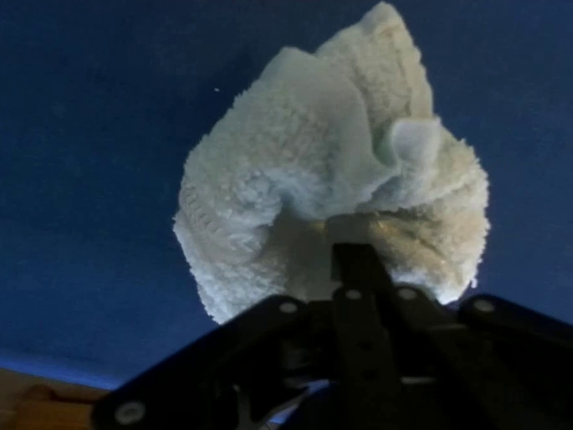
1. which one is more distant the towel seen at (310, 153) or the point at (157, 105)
point at (157, 105)
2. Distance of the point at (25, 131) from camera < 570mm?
Yes
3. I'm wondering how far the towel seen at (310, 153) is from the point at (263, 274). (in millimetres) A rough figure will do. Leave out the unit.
48
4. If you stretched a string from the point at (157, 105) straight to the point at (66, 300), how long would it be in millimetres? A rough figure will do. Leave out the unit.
137
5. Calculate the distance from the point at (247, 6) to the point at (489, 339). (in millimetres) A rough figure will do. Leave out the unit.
191
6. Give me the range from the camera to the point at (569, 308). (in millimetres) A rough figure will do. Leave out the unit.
296
